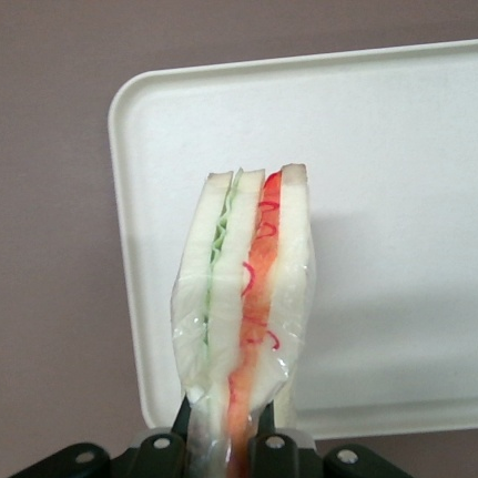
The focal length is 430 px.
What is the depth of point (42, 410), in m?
0.32
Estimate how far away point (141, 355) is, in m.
0.31
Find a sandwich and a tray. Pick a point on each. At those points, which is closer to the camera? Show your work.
Sandwich: pixel (244, 288), depth ≈ 13.4 cm
Tray: pixel (437, 165), depth ≈ 29.7 cm
Compare the depths: 13.4 < 29.7
Closer to the camera: sandwich
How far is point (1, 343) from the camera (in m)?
0.32
